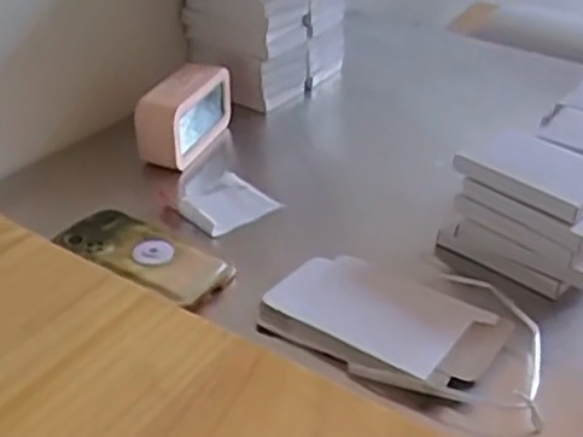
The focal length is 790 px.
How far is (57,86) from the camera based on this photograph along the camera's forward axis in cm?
101.4

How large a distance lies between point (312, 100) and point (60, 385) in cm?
66.3

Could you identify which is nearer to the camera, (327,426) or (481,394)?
(327,426)

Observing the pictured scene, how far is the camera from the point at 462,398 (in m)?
0.574

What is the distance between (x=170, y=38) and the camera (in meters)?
0.992

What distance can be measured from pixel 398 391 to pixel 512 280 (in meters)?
0.192

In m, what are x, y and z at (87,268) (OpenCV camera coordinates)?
(-0.160, 0.039, 0.627)

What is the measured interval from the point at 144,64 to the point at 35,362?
0.539m

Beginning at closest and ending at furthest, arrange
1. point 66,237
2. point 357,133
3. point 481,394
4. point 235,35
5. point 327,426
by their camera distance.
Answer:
point 327,426 → point 481,394 → point 66,237 → point 235,35 → point 357,133

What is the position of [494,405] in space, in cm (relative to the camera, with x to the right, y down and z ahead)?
(14.8, 13.6, 56.8)

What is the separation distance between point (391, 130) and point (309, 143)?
0.122 m

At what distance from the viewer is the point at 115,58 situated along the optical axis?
991mm

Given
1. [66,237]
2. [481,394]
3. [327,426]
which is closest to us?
[327,426]

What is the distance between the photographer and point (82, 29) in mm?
987

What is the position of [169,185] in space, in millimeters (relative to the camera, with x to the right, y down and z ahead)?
(-134, -37, 873)

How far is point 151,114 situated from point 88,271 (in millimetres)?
271

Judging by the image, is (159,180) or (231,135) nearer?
(159,180)

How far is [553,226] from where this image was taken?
670 millimetres

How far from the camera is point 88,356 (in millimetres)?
555

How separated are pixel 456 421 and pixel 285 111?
0.625 m

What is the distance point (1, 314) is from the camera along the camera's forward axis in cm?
58.2

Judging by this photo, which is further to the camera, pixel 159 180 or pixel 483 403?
pixel 159 180

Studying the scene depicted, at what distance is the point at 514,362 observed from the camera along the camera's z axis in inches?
23.67
